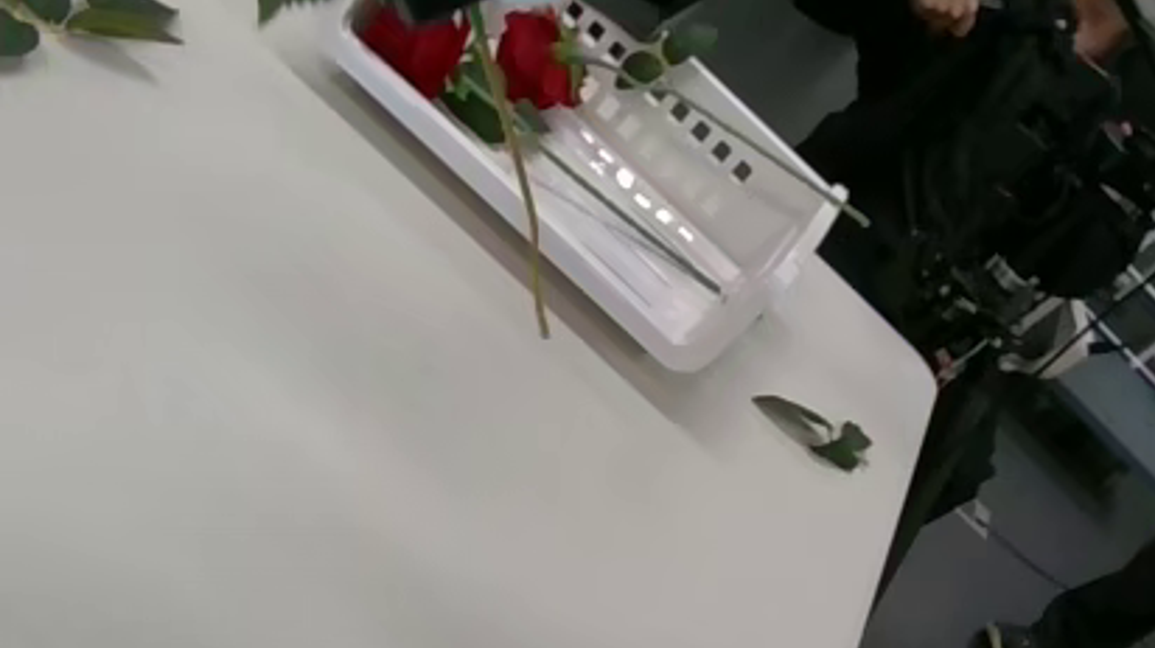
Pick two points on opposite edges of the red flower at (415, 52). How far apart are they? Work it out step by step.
Real size ≈ 6.7 cm
Edges: (365, 43), (459, 61)
Size in pixels = √((459 - 365)² + (61 - 43)²) = 96 px
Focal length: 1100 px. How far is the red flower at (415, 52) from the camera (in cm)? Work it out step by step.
Distance = focal length · real size / size in pixels = 1100 · 6.7 / 96 = 76.8 cm
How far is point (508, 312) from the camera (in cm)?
73.6
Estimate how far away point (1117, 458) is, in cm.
364.8
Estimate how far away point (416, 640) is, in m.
0.515
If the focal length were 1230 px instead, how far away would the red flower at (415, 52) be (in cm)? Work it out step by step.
Distance = focal length · real size / size in pixels = 1230 · 6.7 / 96 = 85.8 cm
